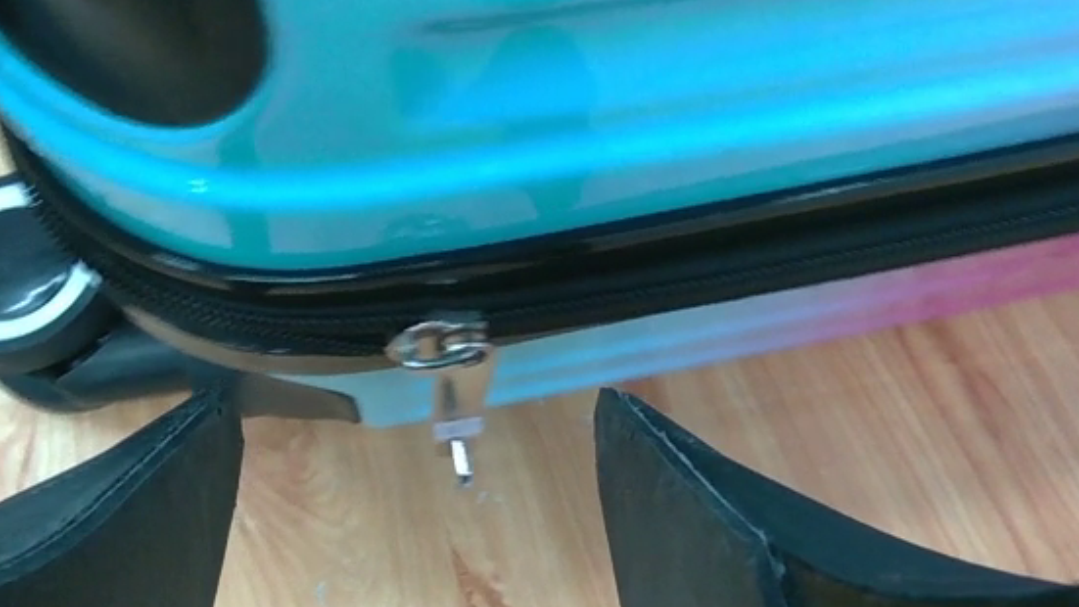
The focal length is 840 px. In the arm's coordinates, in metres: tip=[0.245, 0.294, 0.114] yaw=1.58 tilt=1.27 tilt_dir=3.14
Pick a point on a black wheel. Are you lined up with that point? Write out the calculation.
Black wheel: pixel (14, 308)
Spot straight below the gripper: (384, 415)
Offset right in the image ~ -0.094 m
Offset up in the image ~ 0.042 m
Image right, in the arm's axes = (cos(yaw), sin(yaw)) = (cos(1.58), sin(1.58)) = (-0.009, 1.000)
Image up, in the arm's axes = (-sin(yaw), cos(yaw)) = (-1.000, -0.009)
Move = offset right * image right + offset up * image up = -0.094 * (-0.009, 1.000) + 0.042 * (-1.000, -0.009) = (-0.041, -0.094) m
Target = tip + move = (0.245, 0.294) + (-0.041, -0.094) = (0.204, 0.200) m
Length of the move = sqrt((-0.041)**2 + (-0.094)**2) = 0.103 m
Lined up (within 0.02 m)? 0.103 >= 0.02, so no
